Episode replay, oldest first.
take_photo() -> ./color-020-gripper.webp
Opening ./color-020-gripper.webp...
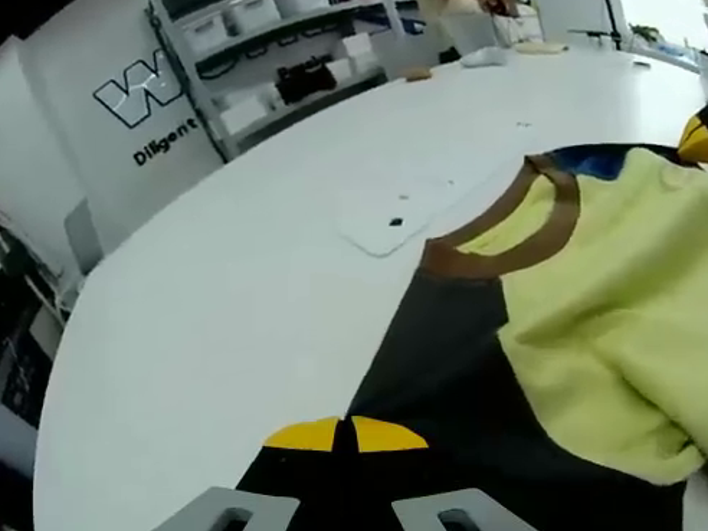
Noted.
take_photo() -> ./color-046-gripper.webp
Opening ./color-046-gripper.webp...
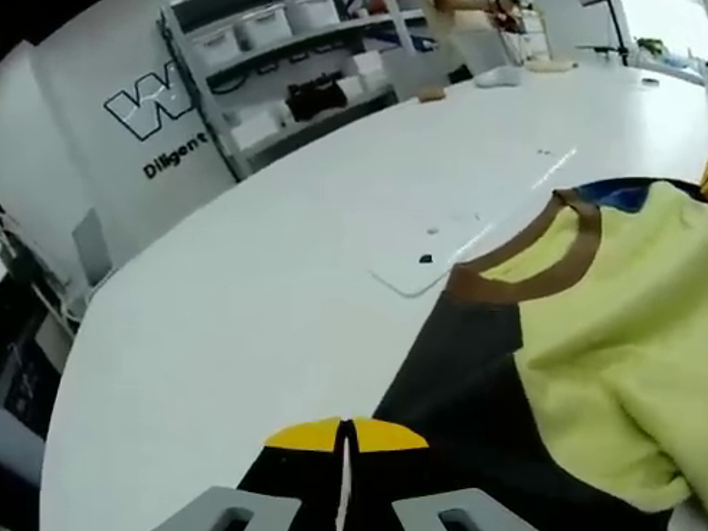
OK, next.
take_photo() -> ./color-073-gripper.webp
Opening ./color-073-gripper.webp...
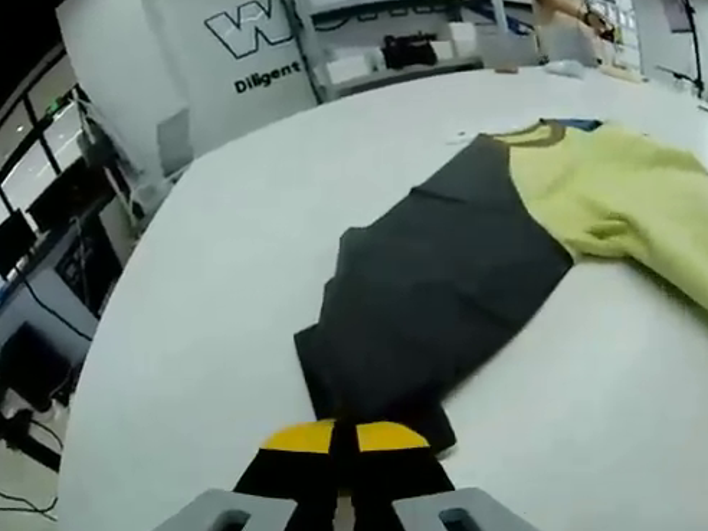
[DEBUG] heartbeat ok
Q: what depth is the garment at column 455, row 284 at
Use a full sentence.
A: From where the picture was taken, the garment at column 455, row 284 is about 14.9 cm away.
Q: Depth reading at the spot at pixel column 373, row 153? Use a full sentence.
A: The distance between the lens and the spot at pixel column 373, row 153 is 36.4 cm.
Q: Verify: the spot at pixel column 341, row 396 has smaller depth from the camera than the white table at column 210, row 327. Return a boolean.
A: True
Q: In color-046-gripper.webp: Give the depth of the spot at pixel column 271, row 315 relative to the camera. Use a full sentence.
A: From the lens, the spot at pixel column 271, row 315 is about 23.1 cm away.
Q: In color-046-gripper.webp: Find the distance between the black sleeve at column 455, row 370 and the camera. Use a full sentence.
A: The camera depth at the black sleeve at column 455, row 370 is 13.7 cm.
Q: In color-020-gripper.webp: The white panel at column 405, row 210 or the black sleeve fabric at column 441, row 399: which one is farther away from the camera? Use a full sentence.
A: Of the pair the white panel at column 405, row 210 and the black sleeve fabric at column 441, row 399, the one farther out is the white panel.
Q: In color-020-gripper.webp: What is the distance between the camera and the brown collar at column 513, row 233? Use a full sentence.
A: From the lens, the brown collar at column 513, row 233 is about 16.5 cm away.
